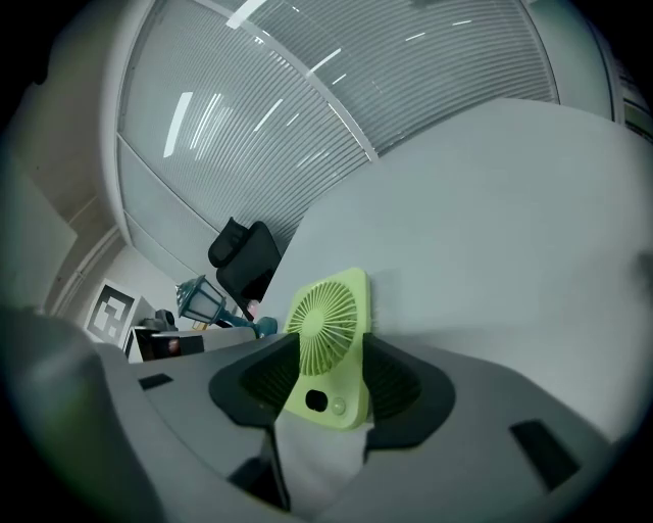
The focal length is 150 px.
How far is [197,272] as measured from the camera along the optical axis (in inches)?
61.00

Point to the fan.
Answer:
(329, 342)

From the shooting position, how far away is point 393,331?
0.139m

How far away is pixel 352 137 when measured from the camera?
0.527m

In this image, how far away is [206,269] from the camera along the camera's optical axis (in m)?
1.449

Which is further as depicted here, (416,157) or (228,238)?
(228,238)

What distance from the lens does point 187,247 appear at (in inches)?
48.09

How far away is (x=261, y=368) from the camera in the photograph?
0.064 meters

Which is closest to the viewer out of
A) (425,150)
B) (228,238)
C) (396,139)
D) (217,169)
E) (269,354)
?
(269,354)

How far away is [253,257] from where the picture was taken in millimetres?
815

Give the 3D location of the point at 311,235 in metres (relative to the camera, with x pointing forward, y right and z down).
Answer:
(0.467, -0.054, -0.073)

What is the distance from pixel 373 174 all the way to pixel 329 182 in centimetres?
27.7

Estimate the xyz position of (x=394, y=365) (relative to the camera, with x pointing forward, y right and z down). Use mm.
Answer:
(68, 34, 56)

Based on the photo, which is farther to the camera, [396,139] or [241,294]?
[241,294]

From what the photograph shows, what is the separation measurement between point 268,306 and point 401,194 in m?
0.391

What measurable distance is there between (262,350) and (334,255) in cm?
24.1

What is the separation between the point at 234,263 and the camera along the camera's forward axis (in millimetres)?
866

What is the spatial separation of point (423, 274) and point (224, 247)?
102.3cm
